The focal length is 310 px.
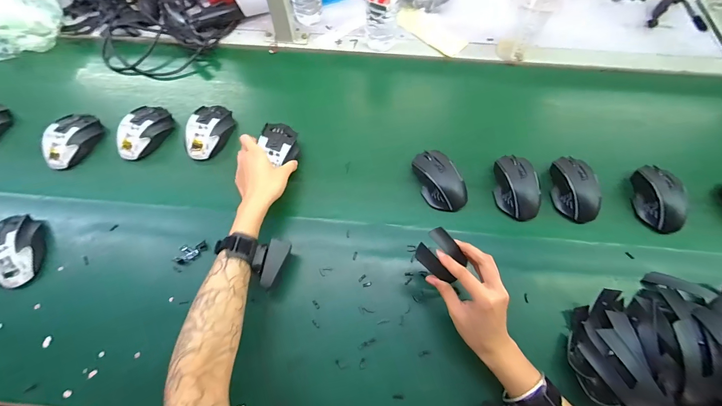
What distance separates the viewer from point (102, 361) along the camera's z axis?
1.436 ft

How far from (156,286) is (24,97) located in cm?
62.8

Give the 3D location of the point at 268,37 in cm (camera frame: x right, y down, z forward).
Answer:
(-20.8, -37.2, 70.8)

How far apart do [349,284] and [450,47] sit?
594 mm

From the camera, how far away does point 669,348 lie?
0.406 meters

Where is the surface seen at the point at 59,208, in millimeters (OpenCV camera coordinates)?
(-515, 10, 538)

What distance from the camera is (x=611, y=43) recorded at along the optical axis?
832 millimetres

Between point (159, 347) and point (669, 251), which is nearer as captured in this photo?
point (159, 347)

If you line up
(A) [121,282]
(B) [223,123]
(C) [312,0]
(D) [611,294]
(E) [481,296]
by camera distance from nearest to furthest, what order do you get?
(E) [481,296] → (D) [611,294] → (A) [121,282] → (B) [223,123] → (C) [312,0]

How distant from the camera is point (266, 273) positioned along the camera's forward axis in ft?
1.435

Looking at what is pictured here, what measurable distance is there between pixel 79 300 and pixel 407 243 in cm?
50.8

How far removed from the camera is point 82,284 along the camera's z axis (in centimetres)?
48.3

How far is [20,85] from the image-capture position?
70.9 cm

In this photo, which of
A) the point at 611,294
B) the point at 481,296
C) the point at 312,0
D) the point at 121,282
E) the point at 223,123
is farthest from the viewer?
the point at 312,0

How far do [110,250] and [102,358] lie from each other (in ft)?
0.531

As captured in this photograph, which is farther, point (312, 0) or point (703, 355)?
point (312, 0)

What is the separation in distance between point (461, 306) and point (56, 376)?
548 millimetres

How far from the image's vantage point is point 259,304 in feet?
1.516

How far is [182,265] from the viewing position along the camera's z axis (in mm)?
491

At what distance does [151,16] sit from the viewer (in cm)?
67.8

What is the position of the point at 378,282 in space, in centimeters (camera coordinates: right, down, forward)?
(2.7, 12.2, 48.1)

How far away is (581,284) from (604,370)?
13.4 centimetres

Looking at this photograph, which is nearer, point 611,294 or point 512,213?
point 611,294
